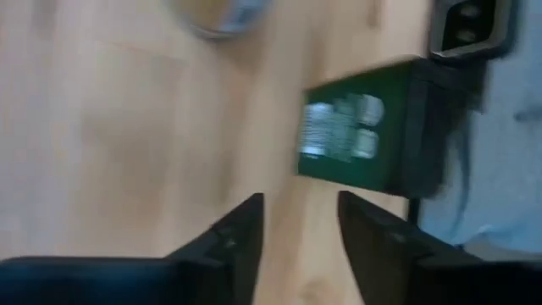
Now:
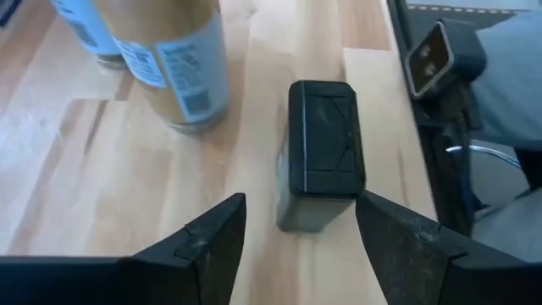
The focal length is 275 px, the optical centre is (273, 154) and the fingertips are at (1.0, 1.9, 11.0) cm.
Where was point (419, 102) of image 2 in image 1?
[439, 62]
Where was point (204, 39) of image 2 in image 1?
out of view
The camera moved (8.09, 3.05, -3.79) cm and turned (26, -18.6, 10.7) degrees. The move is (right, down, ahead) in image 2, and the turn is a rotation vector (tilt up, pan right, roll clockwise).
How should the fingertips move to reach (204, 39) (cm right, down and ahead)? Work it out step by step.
Match in image 1: out of view, so can't triangulate
Depth ≈ 14.0 cm
Right of the camera = (x − centre x) × depth ÷ focal length = (204 − 273) × 14.0 ÷ 275 = -3.5 cm
Down from the camera = (y − centre y) × depth ÷ focal length = (39 − 154) × 14.0 ÷ 275 = -5.9 cm
Offset = (right, down, depth) − fingertips = (-3.5, -5.9, 14.0) − (1.0, 1.9, 11.0) = (-4.5, -7.8, 3.0) cm
Would closing now pinch that exact spot? no
